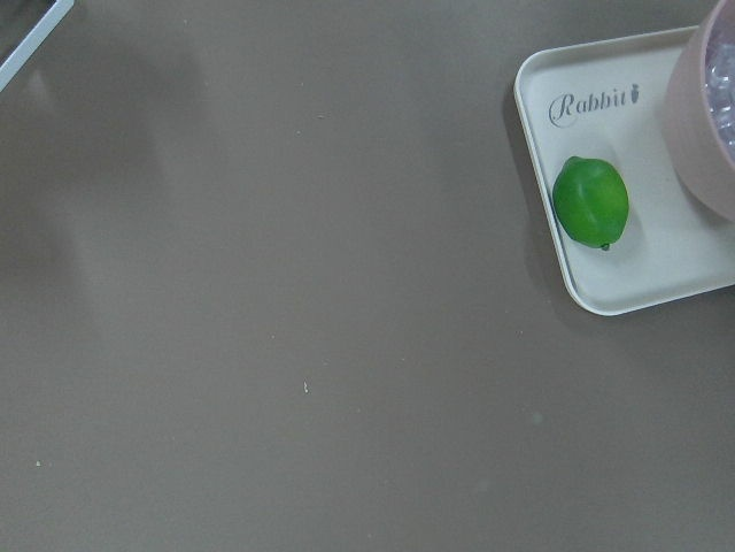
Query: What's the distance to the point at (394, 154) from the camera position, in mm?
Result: 422
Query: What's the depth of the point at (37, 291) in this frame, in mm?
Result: 376
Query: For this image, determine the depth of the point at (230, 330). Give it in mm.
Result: 390
